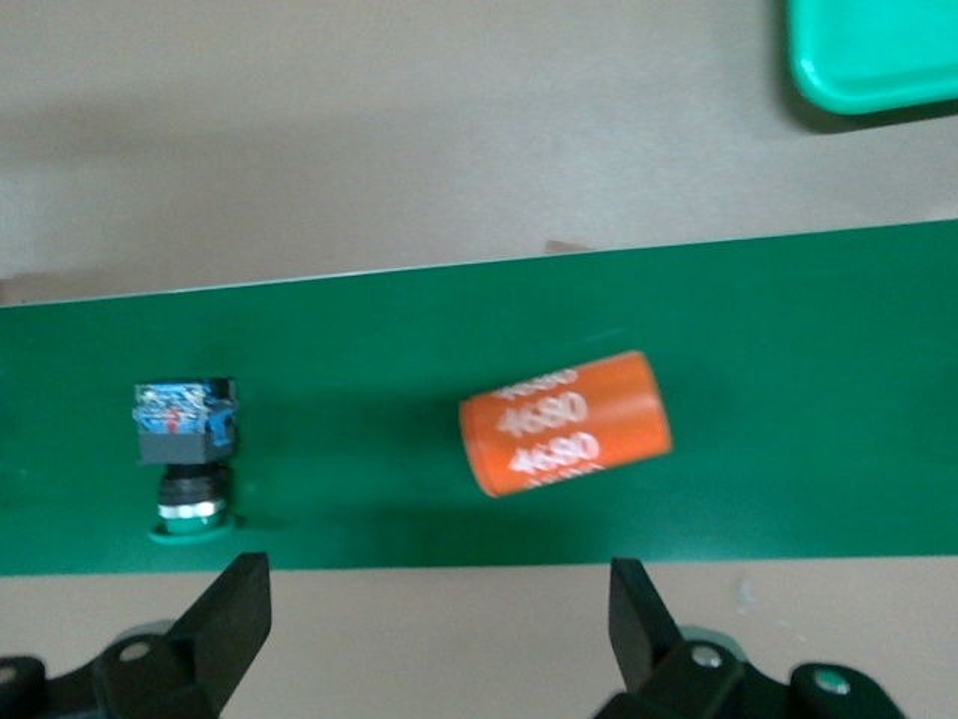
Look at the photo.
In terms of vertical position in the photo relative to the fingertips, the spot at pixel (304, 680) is further down.
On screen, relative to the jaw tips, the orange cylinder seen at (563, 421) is higher.
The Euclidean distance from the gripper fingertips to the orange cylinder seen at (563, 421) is 0.073 m.
